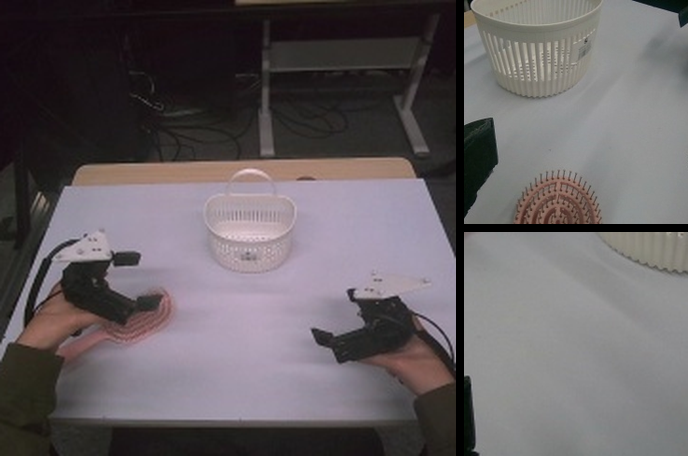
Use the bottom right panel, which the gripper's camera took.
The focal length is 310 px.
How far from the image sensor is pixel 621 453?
0.490 ft

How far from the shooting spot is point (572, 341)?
0.200 meters

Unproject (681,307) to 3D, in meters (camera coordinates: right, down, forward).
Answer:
(0.071, -0.024, 0.207)

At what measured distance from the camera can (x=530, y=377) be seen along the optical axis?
18.6cm

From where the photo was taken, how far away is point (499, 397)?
0.590ft

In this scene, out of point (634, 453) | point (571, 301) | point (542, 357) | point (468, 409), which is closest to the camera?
point (468, 409)

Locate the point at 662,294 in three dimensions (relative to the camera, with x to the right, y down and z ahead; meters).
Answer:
(0.061, -0.034, 0.217)

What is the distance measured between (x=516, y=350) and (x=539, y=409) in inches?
1.84

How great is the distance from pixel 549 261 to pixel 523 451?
0.516 feet

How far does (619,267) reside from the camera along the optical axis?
242 mm

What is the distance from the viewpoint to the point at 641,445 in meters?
0.151

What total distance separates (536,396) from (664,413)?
71 mm

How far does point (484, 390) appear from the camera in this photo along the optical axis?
18.5 cm

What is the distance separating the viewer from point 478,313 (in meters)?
0.229

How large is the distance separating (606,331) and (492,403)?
0.083 metres

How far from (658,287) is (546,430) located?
0.421 ft

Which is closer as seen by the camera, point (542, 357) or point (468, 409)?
point (468, 409)

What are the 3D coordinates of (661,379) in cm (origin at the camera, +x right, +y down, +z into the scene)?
(4.8, 2.0, 17.3)

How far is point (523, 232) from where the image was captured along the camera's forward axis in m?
0.291

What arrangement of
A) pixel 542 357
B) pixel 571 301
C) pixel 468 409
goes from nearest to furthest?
pixel 468 409
pixel 542 357
pixel 571 301

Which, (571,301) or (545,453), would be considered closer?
(545,453)

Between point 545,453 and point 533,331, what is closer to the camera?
point 545,453

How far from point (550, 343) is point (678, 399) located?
86 mm
